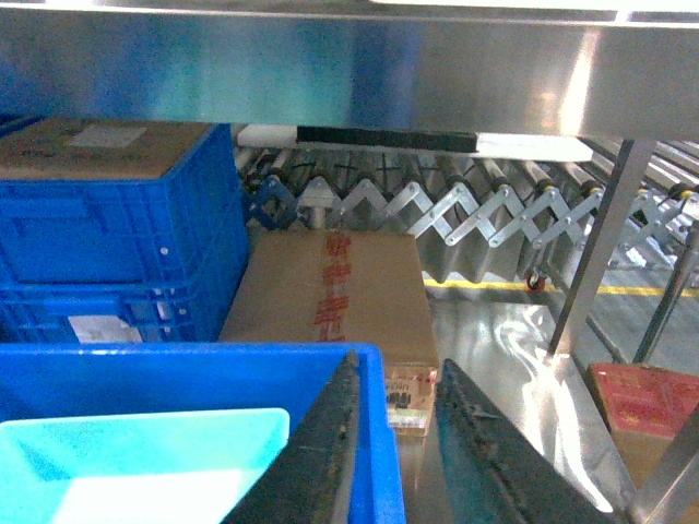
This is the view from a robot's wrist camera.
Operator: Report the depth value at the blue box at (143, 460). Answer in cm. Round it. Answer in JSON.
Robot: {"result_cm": 52}
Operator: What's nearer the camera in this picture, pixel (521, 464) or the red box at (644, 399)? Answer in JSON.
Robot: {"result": "pixel (521, 464)"}
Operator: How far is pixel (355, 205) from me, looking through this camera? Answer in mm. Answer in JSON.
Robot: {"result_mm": 1098}
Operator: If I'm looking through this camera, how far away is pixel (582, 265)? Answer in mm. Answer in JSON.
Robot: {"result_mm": 880}
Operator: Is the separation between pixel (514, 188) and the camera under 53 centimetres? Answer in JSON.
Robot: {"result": false}
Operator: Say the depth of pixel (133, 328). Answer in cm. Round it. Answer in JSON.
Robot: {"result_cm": 67}
